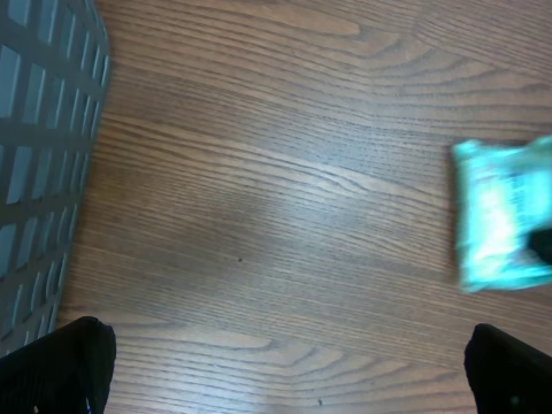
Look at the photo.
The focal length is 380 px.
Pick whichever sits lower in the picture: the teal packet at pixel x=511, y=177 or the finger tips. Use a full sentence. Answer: The finger tips are lower in the picture.
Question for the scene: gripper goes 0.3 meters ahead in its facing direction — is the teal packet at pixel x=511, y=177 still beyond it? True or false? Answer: False.
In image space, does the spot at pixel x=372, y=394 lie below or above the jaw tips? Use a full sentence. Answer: The spot at pixel x=372, y=394 appears below the jaw tips in the picture.
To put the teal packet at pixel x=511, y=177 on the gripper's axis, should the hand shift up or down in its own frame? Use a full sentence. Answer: For pointing at the teal packet at pixel x=511, y=177, the required vertical shift in the gripper's own frame is down.
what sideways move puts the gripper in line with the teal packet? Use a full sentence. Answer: The arm's lateral step to align the jaws with the teal packet is 0.20 meters to the right.
